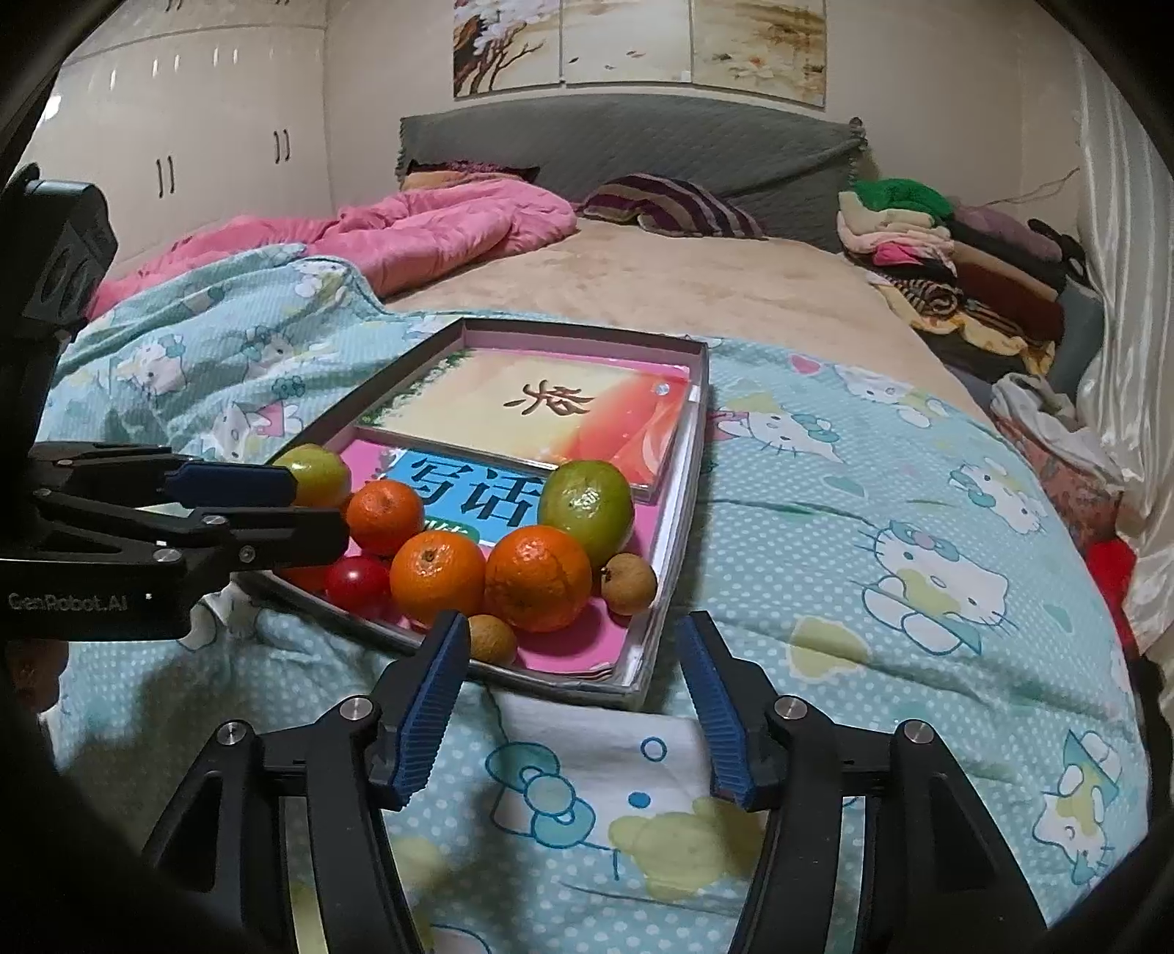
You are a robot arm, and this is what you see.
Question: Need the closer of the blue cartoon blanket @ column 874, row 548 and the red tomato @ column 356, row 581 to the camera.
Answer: red tomato

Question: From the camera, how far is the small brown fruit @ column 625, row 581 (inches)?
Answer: 6.7

